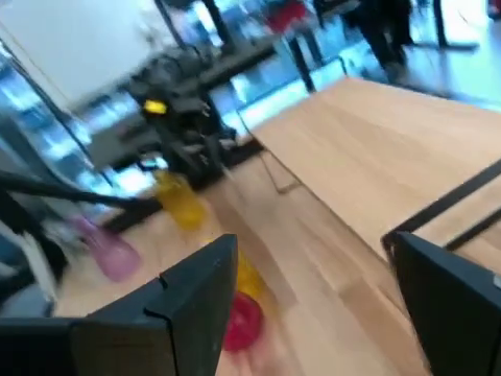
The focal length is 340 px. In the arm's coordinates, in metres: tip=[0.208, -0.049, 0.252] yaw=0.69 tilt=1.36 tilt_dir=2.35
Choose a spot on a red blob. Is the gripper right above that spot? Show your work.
Red blob: pixel (245, 318)
Where the gripper would land: below the picture
Offset right in the picture: about -0.154 m
Offset up in the picture: about 0.164 m
Picture right, in the arm's axes = (cos(yaw), sin(yaw)) = (cos(0.69), sin(0.69)) = (0.771, 0.637)
Picture up, in the arm's axes = (-sin(yaw), cos(yaw)) = (-0.637, 0.771)
Move = offset right * picture right + offset up * picture up = -0.154 * (0.771, 0.637) + 0.164 * (-0.637, 0.771) = (-0.223, 0.028) m
Goal = tip + move = (0.208, -0.049) + (-0.223, 0.028) = (-0.015, -0.021) m
Distance to move = sqrt((-0.223)^2 + 0.028^2) = 0.225 m
Lined up (within 0.02 m)? 0.225 >= 0.02, so no
